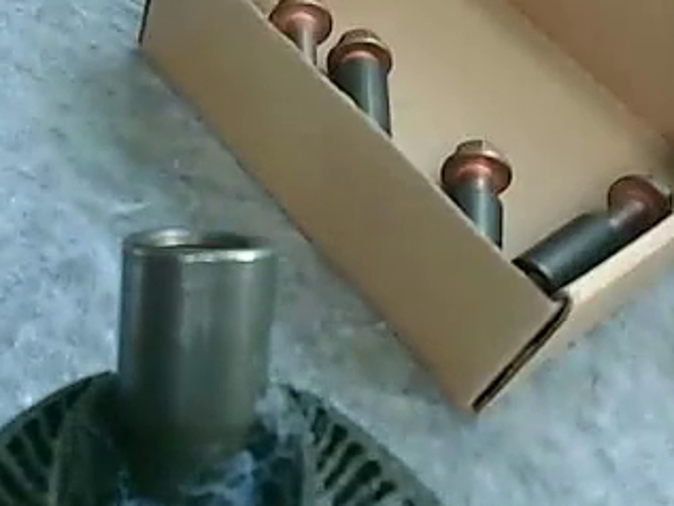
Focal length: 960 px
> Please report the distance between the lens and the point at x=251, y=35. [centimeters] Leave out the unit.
24.7
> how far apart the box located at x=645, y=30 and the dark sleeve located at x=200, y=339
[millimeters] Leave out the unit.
273
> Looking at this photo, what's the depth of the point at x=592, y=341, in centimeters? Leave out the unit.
27.9
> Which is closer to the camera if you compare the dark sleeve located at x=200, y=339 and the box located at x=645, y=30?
dark sleeve
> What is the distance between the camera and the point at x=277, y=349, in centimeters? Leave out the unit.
24.1
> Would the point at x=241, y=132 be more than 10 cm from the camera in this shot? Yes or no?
Yes
